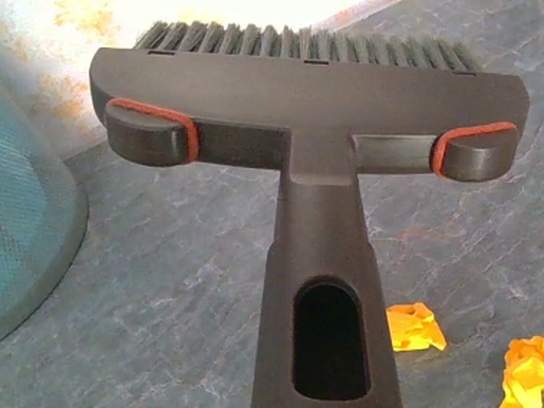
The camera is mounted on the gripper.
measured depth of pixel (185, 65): 19.0 centimetres
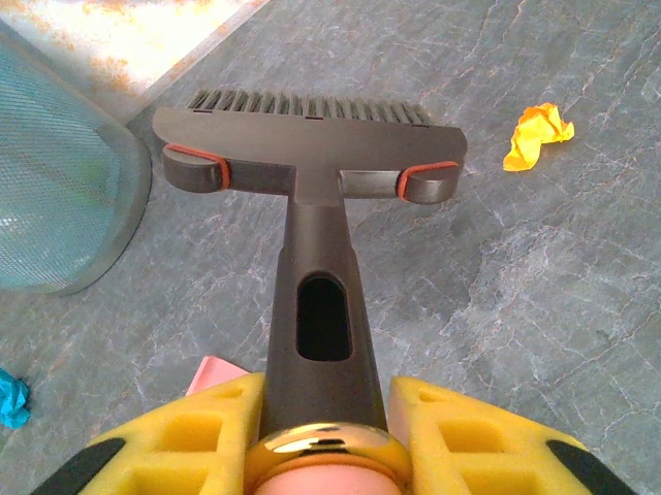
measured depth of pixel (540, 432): 6.6 centimetres
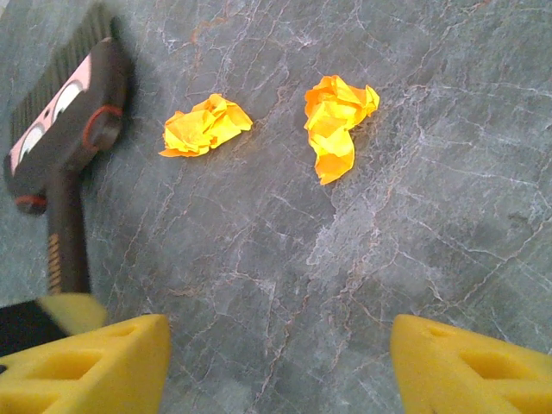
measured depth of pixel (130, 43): 24.8 centimetres
